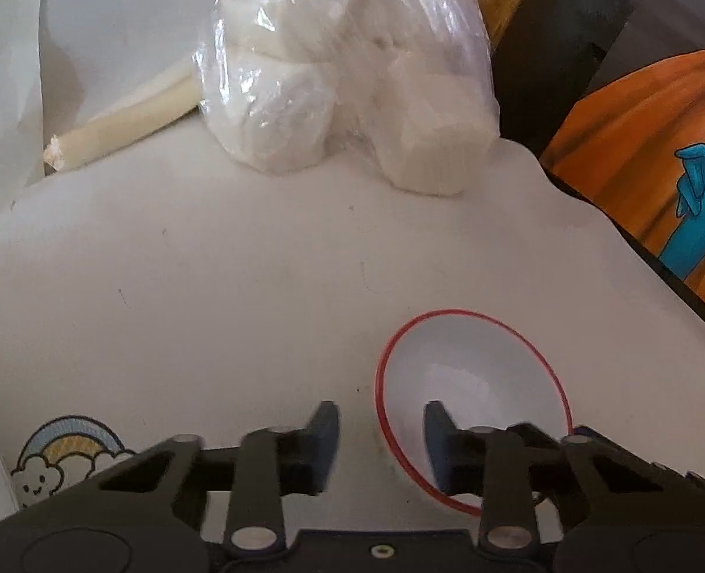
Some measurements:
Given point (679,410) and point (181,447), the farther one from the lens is point (679,410).
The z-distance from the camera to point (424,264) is ten inches.
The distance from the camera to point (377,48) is nine inches.
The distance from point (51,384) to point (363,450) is five inches.
